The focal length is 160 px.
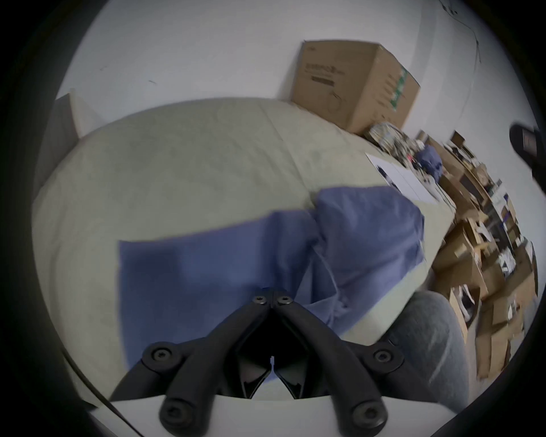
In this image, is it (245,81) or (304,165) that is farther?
(245,81)

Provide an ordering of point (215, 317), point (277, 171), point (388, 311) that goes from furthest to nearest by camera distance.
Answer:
point (277, 171), point (388, 311), point (215, 317)

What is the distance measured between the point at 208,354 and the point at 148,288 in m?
0.144

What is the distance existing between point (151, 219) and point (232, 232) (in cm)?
12.4

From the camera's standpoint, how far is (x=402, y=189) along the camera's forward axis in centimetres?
38.5

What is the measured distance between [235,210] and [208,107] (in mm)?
682

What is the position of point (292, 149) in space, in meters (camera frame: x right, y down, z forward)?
(0.048, -0.174, 0.379)

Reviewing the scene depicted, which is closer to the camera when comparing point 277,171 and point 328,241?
point 328,241

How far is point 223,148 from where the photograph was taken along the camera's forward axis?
1.098 ft

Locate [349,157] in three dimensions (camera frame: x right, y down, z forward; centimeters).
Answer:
(22.6, -18.2, 42.4)

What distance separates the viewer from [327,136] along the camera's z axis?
512 millimetres

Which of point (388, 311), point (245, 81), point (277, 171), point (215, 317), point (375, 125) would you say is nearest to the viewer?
point (215, 317)

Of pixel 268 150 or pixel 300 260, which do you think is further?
pixel 268 150

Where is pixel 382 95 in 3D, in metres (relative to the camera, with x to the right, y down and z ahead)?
(0.533, -0.606, 0.510)

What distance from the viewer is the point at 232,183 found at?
0.261 m

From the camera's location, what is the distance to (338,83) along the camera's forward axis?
0.585 meters

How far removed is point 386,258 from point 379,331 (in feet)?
0.322

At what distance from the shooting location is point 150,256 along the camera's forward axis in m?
0.154

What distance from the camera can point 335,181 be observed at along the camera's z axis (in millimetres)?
317

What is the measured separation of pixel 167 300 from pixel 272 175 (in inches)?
9.95

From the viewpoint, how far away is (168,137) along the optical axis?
0.352m

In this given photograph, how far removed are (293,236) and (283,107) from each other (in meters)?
0.807

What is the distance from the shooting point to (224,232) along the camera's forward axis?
192 millimetres
